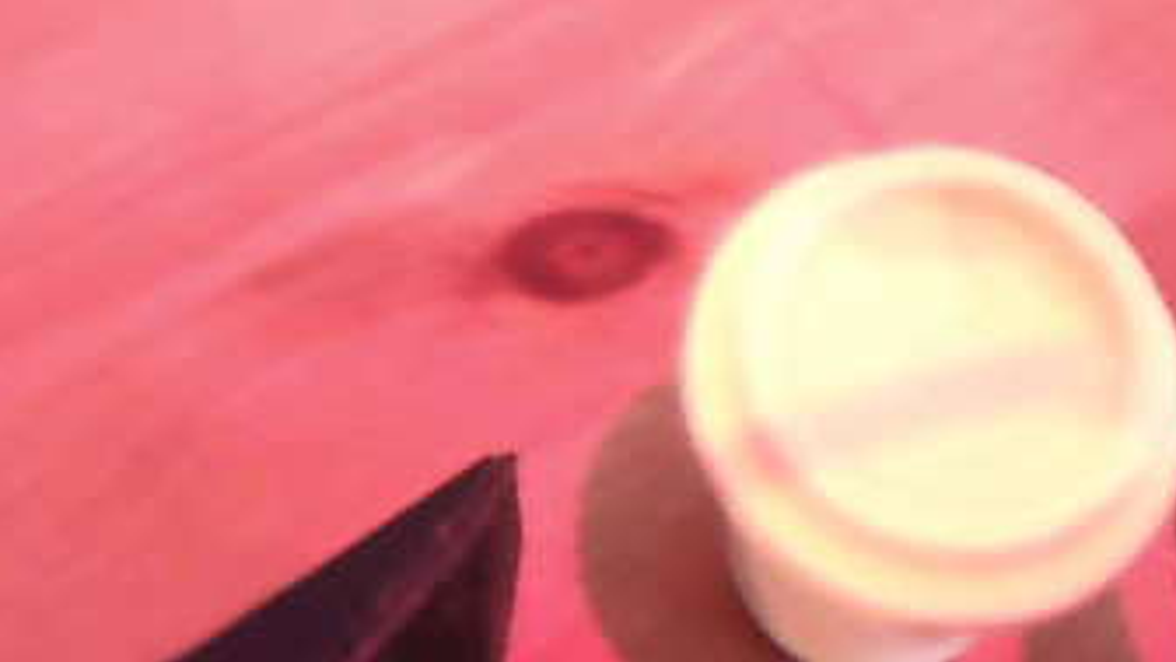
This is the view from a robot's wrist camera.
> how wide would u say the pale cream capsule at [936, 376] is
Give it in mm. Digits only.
34
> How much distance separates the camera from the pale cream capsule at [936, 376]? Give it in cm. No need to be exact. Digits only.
11
